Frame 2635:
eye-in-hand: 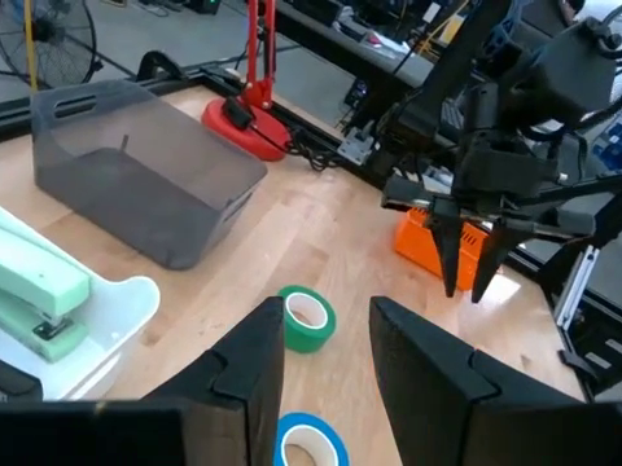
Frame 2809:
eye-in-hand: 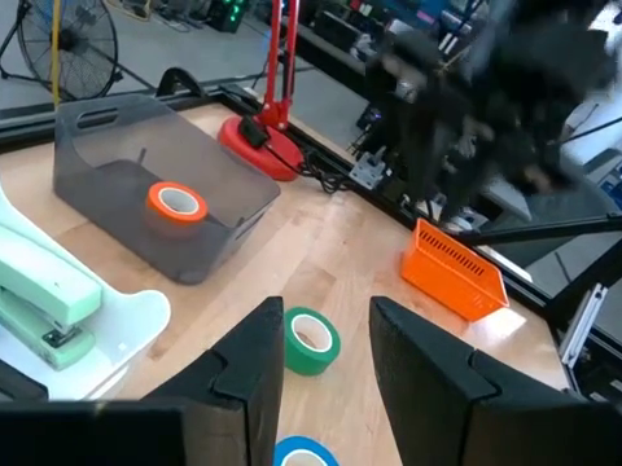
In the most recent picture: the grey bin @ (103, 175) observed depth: 14 inches
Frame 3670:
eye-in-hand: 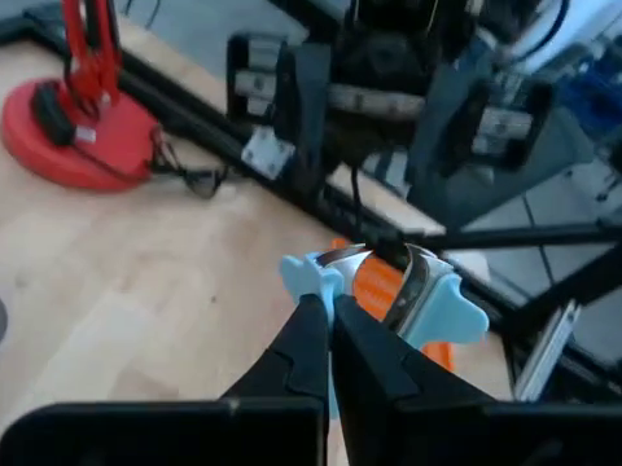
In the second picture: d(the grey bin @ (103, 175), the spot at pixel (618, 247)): 30 inches
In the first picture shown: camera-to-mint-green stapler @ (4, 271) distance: 9 inches
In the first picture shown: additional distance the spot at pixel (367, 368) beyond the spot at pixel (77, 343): 5 inches
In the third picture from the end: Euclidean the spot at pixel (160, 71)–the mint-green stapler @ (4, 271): 21 inches
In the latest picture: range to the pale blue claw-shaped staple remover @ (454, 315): 5 inches
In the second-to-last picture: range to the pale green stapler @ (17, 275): 10 inches
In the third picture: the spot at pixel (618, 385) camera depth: 25 inches
